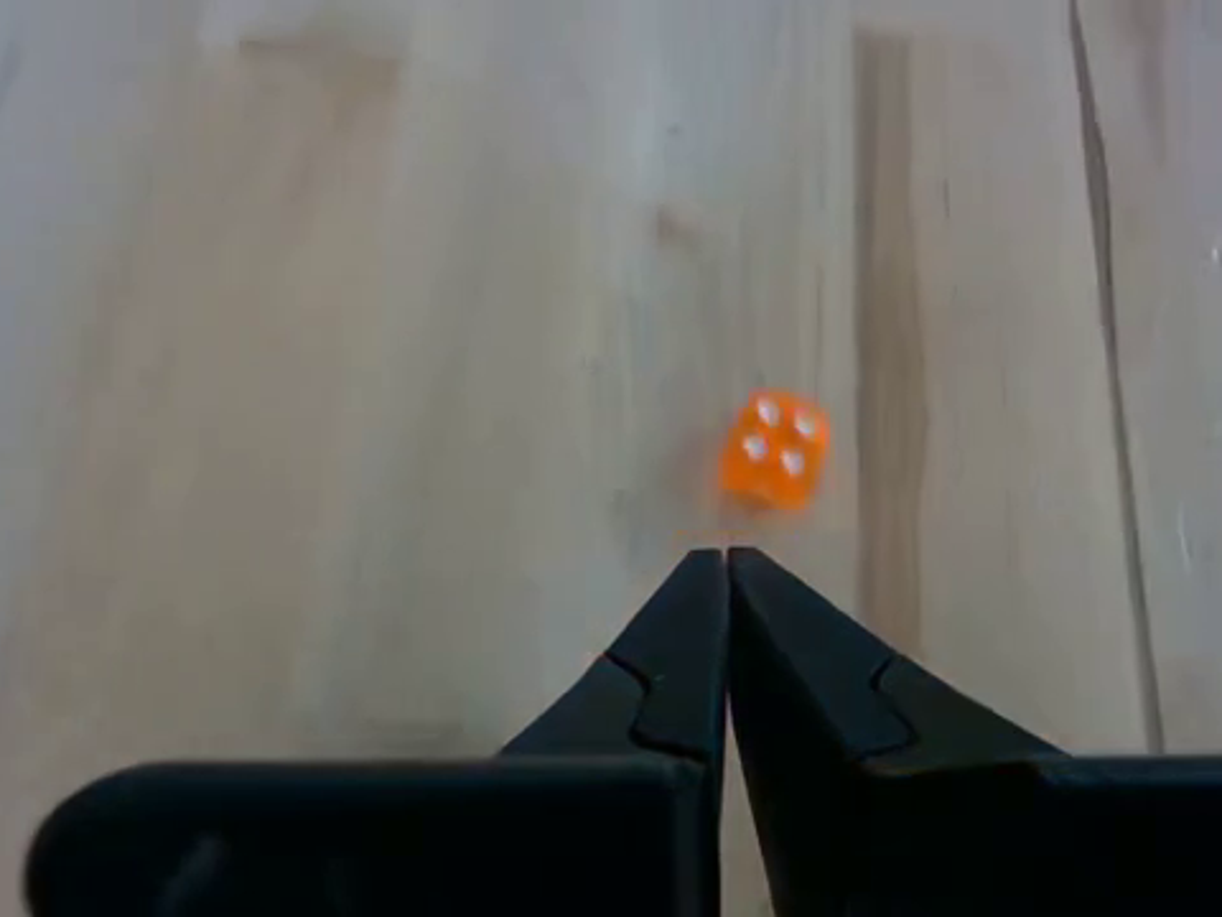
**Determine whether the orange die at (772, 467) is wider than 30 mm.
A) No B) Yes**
A) No

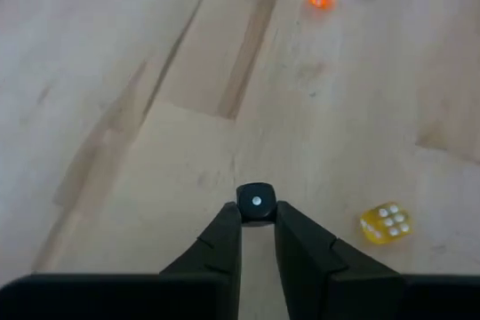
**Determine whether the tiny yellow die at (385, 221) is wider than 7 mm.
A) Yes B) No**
A) Yes

